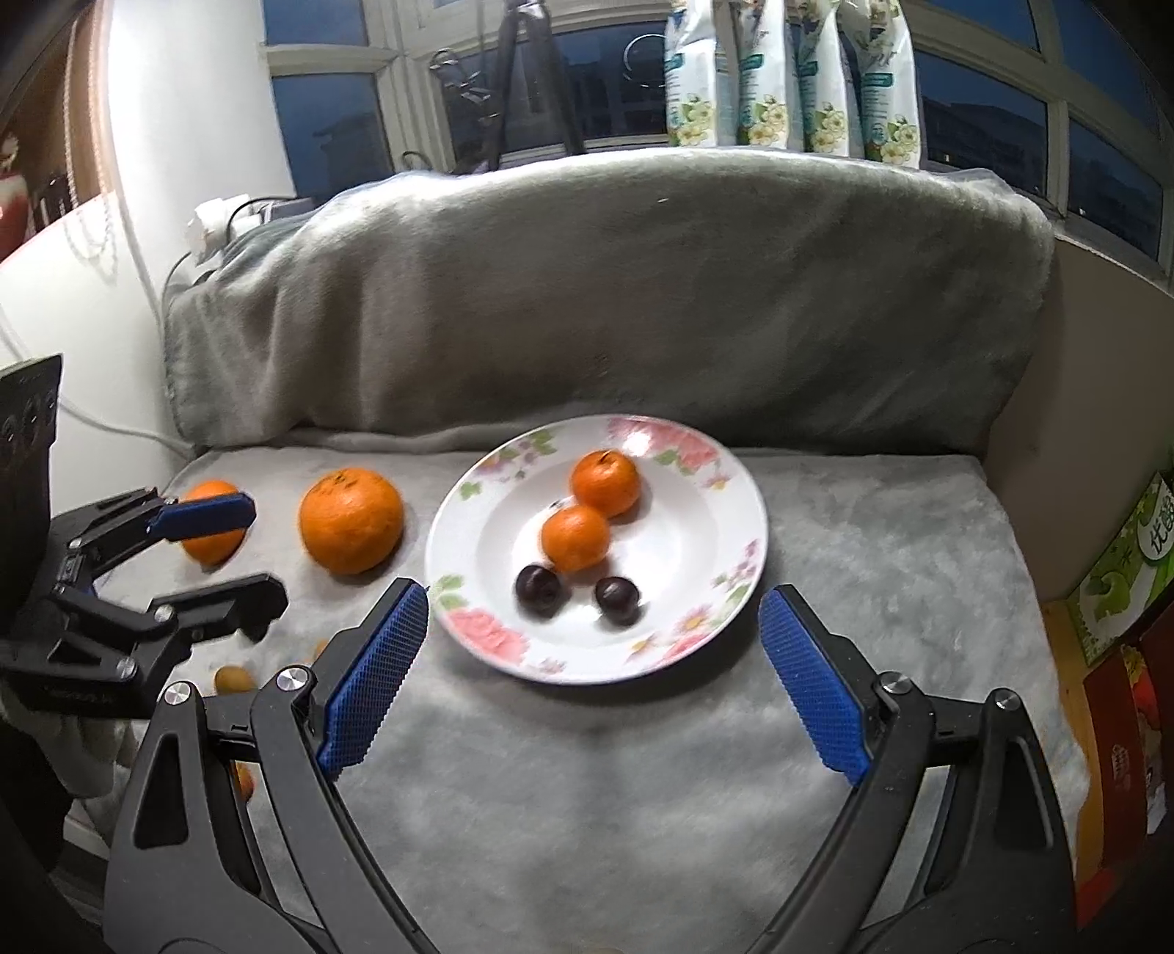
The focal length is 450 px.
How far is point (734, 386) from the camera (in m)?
0.272
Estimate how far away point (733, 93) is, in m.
0.283
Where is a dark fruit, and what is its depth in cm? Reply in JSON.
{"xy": [617, 594], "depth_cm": 20.6}
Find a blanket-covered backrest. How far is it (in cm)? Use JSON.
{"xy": [760, 299], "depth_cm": 23.3}
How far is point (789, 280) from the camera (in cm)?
22.0
